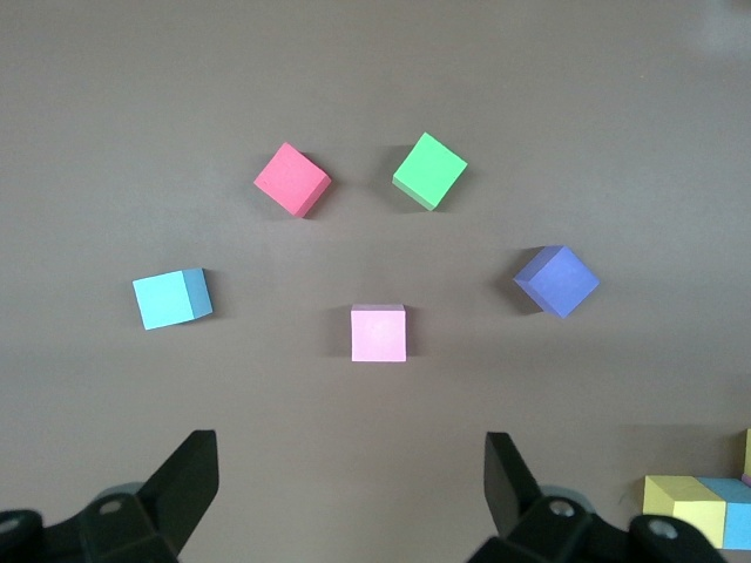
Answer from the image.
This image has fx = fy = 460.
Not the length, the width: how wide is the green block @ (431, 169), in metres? around 0.059 m
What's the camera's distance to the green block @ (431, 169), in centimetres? around 50.6 cm
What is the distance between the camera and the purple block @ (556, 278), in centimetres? around 52.0 cm
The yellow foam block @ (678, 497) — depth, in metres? around 0.552 m
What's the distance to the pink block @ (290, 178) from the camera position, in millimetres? around 511 mm
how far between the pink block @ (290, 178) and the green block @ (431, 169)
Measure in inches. around 6.2 in
